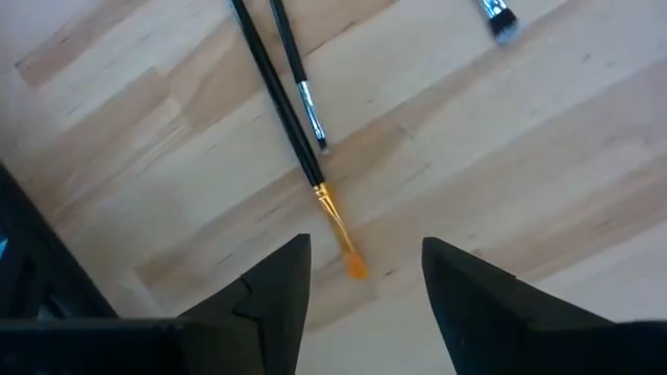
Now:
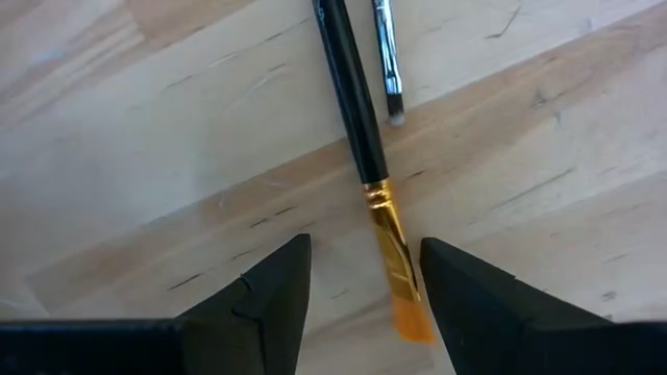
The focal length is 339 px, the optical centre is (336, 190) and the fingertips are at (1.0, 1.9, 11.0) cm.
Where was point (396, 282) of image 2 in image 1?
[342, 244]
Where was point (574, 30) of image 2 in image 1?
[409, 93]
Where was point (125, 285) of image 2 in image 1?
[190, 265]
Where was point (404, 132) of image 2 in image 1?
[331, 157]
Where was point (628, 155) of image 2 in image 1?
[458, 153]
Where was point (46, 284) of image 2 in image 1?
[144, 270]
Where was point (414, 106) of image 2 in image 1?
[333, 143]
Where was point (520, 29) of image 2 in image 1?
[381, 96]
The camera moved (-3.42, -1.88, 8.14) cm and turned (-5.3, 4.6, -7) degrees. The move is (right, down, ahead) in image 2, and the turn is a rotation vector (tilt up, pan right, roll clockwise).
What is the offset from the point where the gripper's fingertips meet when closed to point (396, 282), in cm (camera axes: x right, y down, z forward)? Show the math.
Same point in image 1: (342, 244)
Lens distortion: small
With the camera's turn undone = (342, 244) rotated by (5.3, -4.6, 7) degrees = (310, 211)
Disparity in x = 310 - 396 = -86 px
Pixels from centre = 310 - 336 = -26 px
Depth = (focal length * move right - pixels from centre * move ahead) / disparity = (339 * (-3.42) - (-26) * 8.14) / (-86) = (-1159.38 - (-211.64)) / (-86) = -947.74 / (-86) = 11.0 cm
Right of the camera = (x - centre x) * depth / focal length = (396 - 336) * 11.0 / 339 = 1.9 cm
Down from the camera = (y - centre y) * depth / focal length = (282 - 190) * 11.0 / 339 = 3.0 cm
From the fingertips = (right, down, depth) - fingertips = (1.9, 3.0, 11.0) - (1.0, 1.9, 11.0) = (0.9, 1.1, 0.0) cm
Would closing now pinch that exact spot? maybe
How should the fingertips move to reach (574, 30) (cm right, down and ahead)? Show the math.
Same point in image 1: (409, 93)
Lens distortion: small
With the camera's turn undone = (409, 93) rotated by (5.3, -4.6, 7) degrees = (396, 68)
Disparity in x = 396 - 574 = -178 px
Pixels from centre = 396 - 336 = 60 px
Depth = (focal length * move right - pixels from centre * move ahead) / disparity = (339 * (-3.42) - 60 * 8.14) / (-178) = (-1159.38 - 488.4) / (-178) = -1647.78 / (-178) = 9.3 cm
Right of the camera = (x - centre x) * depth / focal length = (574 - 336) * 9.3 / 339 = 6.5 cm
Down from the camera = (y - centre y) * depth / focal length = (30 - 190) * 9.3 / 339 = -4.4 cm
From the fingertips = (right, down, depth) - fingertips = (6.5, -4.4, 9.3) - (1.0, 1.9, 11.0) = (5.5, -6.3, -1.7) cm
Would closing now pinch that exact spot? no
